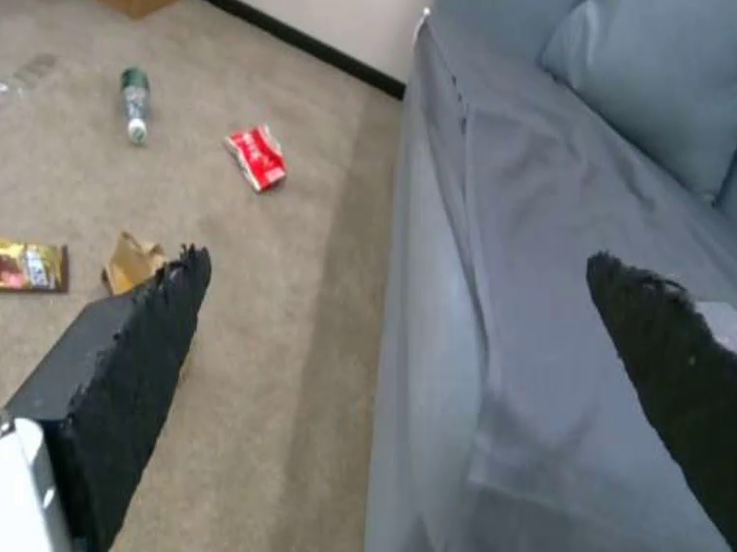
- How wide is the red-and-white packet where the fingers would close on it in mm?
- 89 mm
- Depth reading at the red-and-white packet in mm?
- 1021 mm
